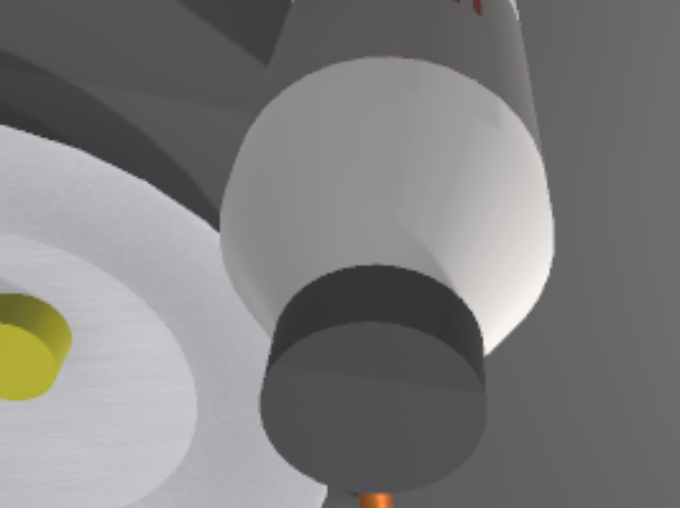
> The bottle near (389,208) or the cap near (14,348): which one is nearer the camera? Format: JSON
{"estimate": "bottle"}
> How far back from the lens is the plate near (52,470)? (in centimetres) Format: JSON
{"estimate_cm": 33.5}
> Compared with the spot at (627,264), is the spot at (369,361) closer to the camera? Format: JSON
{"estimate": true}
> What distance is the spot at (535,26) from the camera at? (in centimetres) Format: JSON
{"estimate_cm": 24.8}
